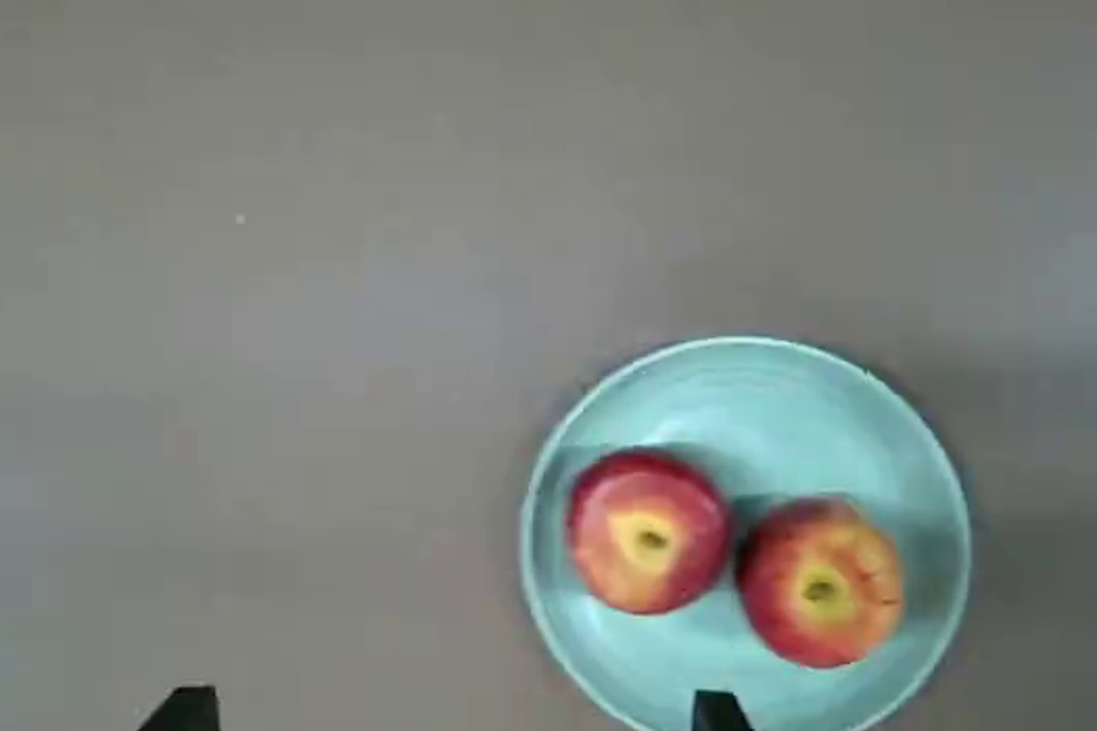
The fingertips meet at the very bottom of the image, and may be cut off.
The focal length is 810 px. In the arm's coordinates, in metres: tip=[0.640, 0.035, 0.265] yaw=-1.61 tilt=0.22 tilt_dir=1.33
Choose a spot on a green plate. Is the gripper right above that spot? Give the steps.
Green plate: pixel (780, 418)
Where the gripper would land: (589, 523)
Gap right in the image ≈ 0.080 m
Gap up in the image ≈ 0.041 m
Image right, in the arm's axes = (cos(yaw), sin(yaw)) = (cos(-1.61), sin(-1.61)) = (-0.039, -0.999)
Image up, in the arm's axes = (-sin(yaw), cos(yaw)) = (0.999, -0.039)
Move = gap right × image right + gap up × image up = 0.080 × (-0.039, -0.999) + 0.041 × (0.999, -0.039) = (0.038, -0.082) m
Target = tip + move = (0.640, 0.035) + (0.038, -0.082) = (0.678, -0.047) m
Distance to move = √(0.038² + (-0.082)²) = 0.090 m
Lined up (within 0.02 m)? 0.090 ≥ 0.02, so no
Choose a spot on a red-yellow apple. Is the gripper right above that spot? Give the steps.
Red-yellow apple: pixel (818, 569)
Where the gripper would land: (589, 523)
Gap right in the image ≈ 0.092 m
Gap up in the image ≈ -0.015 m
Image right, in the arm's axes = (cos(yaw), sin(yaw)) = (cos(-1.61), sin(-1.61)) = (-0.039, -0.999)
Image up, in the arm's axes = (-sin(yaw), cos(yaw)) = (0.999, -0.039)
Move = gap right × image right + gap up × image up = 0.092 × (-0.039, -0.999) + (-0.015) × (0.999, -0.039) = (-0.019, -0.091) m
Target = tip + move = (0.640, 0.035) + (-0.019, -0.091) = (0.621, -0.056) m
Distance to move = √((-0.019)² + (-0.091)²) = 0.093 m
Lined up (within 0.02 m)? 0.093 ≥ 0.02, so no
